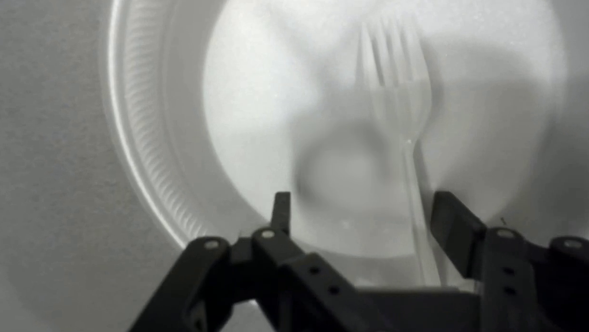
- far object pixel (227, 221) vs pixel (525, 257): Pixel (227, 221).
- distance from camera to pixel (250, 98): 17 cm.
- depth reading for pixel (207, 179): 18 cm.
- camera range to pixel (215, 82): 17 cm.
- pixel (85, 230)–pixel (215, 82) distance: 14 cm.
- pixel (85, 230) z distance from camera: 22 cm.
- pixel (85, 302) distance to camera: 25 cm.
